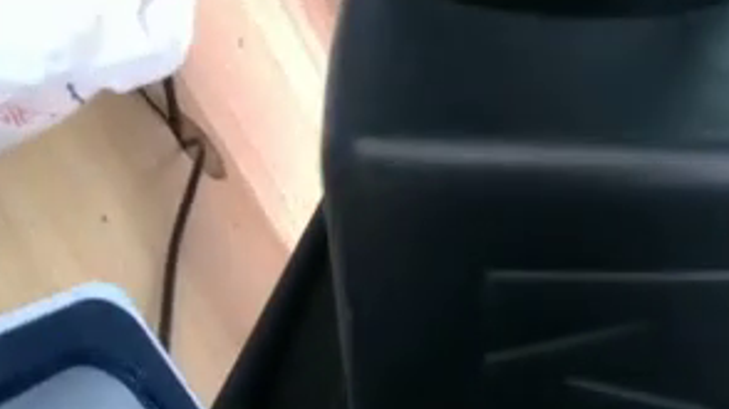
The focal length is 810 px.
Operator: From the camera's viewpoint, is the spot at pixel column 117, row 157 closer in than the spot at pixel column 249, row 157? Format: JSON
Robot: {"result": true}
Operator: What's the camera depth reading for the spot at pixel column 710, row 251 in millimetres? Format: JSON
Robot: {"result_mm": 50}
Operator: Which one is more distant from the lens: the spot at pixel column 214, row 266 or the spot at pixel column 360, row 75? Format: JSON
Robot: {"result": "spot at pixel column 214, row 266"}
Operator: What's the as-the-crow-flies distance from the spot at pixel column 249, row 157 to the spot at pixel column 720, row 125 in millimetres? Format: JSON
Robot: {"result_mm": 479}
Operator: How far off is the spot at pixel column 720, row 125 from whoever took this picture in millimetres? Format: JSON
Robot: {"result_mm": 48}
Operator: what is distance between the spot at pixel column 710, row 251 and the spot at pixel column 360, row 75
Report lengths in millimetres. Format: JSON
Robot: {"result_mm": 26}
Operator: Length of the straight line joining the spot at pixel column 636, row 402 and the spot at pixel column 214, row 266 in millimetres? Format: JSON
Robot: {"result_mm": 360}
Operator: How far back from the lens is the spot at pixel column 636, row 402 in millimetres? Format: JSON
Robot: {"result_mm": 58}
